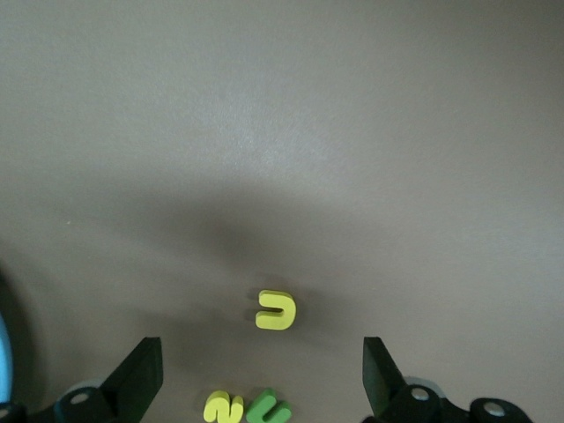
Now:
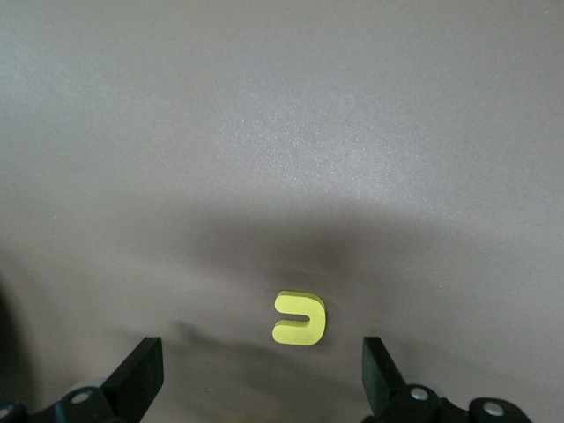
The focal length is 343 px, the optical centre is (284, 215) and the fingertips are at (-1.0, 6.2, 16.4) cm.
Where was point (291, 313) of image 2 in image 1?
[270, 307]
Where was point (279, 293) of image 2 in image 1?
[261, 292]
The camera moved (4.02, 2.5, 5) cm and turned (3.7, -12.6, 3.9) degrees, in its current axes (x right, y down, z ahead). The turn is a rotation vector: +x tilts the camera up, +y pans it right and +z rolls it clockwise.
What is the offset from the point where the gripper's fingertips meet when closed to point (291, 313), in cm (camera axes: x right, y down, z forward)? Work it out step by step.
In image 1: (270, 307)
Lens distortion: small
Without the rotation = (270, 307) rotated by (-3.7, 12.6, -3.9) degrees = (354, 331)
Disparity in x = 354 - 291 = 63 px
Pixels from centre = 354 - 284 = 70 px
Depth = (focal length * move right - pixels from centre * move ahead) / disparity = (343 * 4.02 - 70 * 5) / 63 = (1378.86 - 350) / 63 = 1028.86 / 63 = 16.3 cm
Right of the camera = (x - centre x) * depth / focal length = (291 - 284) * 16.3 / 343 = 0.3 cm
Down from the camera = (y - centre y) * depth / focal length = (313 - 215) * 16.3 / 343 = 4.7 cm
Offset = (right, down, depth) - fingertips = (0.3, 4.7, 16.3) - (-1.0, 6.2, 16.4) = (1.3, -1.5, -0.1) cm
Between the fingers? maybe
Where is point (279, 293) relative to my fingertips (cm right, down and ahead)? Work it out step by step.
In image 1: (261, 292)
Lens distortion: small
Without the rotation = (261, 292) rotated by (-3.7, 12.6, -3.9) degrees = (343, 316)
Disparity in x = 343 - 279 = 64 px
Pixels from centre = 343 - 284 = 59 px
Depth = (focal length * move right - pixels from centre * move ahead) / disparity = (343 * 4.02 - 59 * 5) / 64 = (1378.86 - 295) / 64 = 1083.86 / 64 = 16.9 cm
Right of the camera = (x - centre x) * depth / focal length = (279 - 284) * 16.9 / 343 = -0.2 cm
Down from the camera = (y - centre y) * depth / focal length = (293 - 215) * 16.9 / 343 = 3.8 cm
Offset = (right, down, depth) - fingertips = (-0.2, 3.8, 16.9) - (-1.0, 6.2, 16.4) = (0.8, -2.4, 0.5) cm
Between the fingers? no
